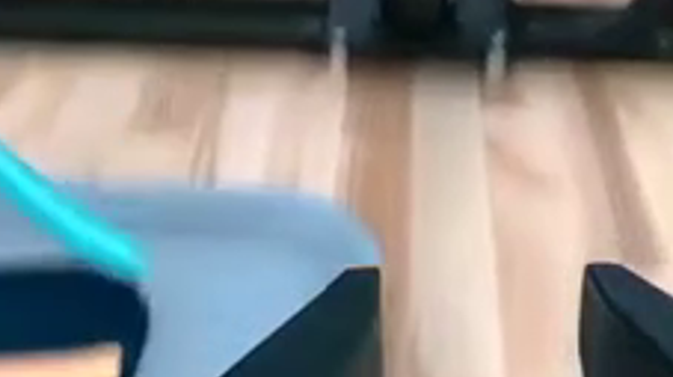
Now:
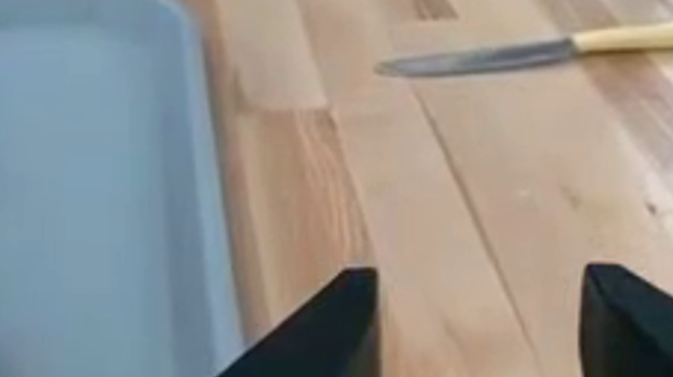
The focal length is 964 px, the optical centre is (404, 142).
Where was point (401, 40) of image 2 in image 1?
hidden
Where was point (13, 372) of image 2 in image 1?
out of view
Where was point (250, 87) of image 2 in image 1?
[427, 346]
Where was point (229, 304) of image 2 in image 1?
out of view
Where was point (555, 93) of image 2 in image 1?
out of view
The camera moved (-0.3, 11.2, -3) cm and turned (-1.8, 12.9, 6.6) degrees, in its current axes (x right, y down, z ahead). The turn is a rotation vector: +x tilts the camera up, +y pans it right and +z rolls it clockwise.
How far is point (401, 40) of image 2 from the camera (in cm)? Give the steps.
Match in image 1: hidden, so can't triangulate
Depth: about 51.9 cm
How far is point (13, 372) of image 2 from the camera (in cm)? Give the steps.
Match in image 1: out of view, so can't triangulate
Depth: about 31.3 cm
